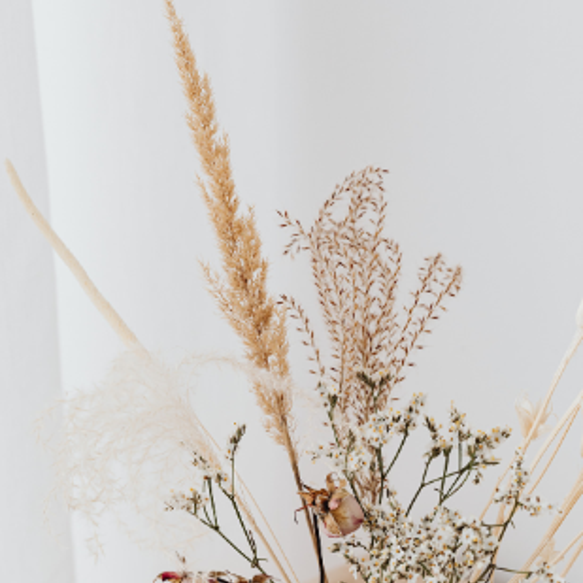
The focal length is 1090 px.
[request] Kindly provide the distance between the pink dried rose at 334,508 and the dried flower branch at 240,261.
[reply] About 5.4 inches.
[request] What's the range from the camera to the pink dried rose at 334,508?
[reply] About 21.8 inches.
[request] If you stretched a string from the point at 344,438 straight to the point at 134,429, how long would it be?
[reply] About 4.4 inches.
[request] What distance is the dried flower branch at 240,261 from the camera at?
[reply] About 22.6 inches.
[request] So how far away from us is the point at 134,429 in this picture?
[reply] About 21.5 inches.
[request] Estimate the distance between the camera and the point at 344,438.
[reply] About 22.6 inches.
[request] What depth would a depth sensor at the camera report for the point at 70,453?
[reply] About 22.3 inches.
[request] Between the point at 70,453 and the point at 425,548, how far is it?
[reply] About 7.4 inches.
